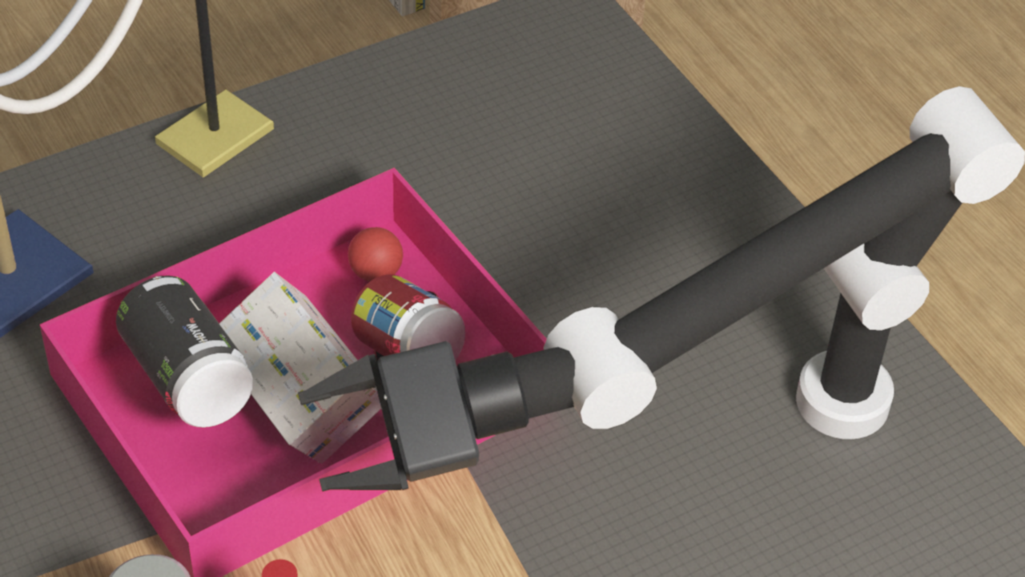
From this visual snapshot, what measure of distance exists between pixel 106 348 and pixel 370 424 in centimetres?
27.9

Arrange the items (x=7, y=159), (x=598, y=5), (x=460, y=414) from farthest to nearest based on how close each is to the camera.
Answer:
(x=7, y=159), (x=598, y=5), (x=460, y=414)

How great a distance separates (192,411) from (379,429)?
193mm

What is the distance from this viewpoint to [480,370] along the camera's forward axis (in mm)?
1659

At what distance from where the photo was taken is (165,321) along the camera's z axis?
1861 mm

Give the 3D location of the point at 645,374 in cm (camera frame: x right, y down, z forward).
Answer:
(11.0, 7.1, 165.7)

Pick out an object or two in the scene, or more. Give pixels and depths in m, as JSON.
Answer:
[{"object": "jar", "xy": [403, 317], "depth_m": 1.901}]

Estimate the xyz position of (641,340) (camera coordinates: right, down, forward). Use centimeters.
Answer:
(10.8, 4.4, 167.1)

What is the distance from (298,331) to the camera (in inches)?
74.63

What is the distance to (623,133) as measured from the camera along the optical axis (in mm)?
2230

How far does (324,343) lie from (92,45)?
74.16 inches

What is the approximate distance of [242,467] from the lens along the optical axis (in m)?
1.90

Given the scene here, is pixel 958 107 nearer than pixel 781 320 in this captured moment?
Yes

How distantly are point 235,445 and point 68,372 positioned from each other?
172mm

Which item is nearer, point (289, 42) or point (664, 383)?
point (664, 383)

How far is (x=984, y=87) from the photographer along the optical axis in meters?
3.61

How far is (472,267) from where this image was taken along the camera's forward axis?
1994 mm

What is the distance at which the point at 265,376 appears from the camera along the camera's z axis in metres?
1.89
